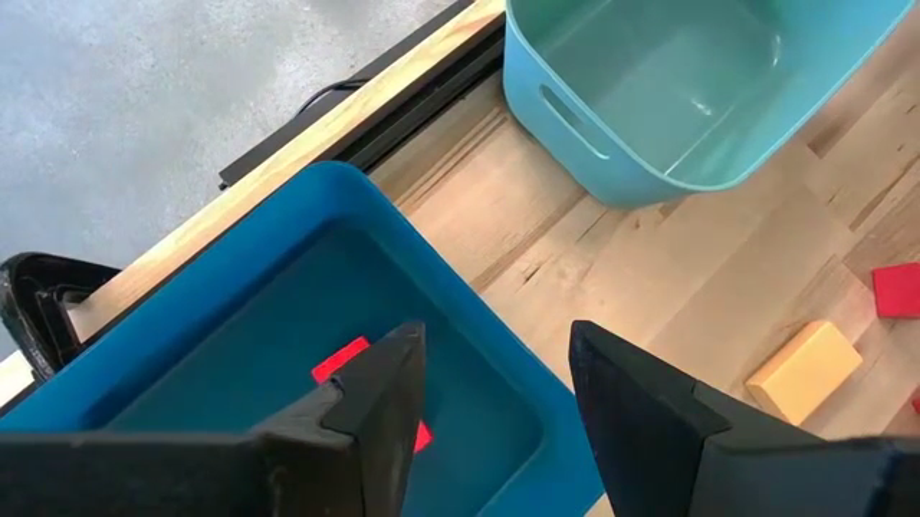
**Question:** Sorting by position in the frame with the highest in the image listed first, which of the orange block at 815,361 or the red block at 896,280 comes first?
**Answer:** The red block.

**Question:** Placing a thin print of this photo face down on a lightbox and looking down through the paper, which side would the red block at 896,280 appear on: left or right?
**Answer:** Left.

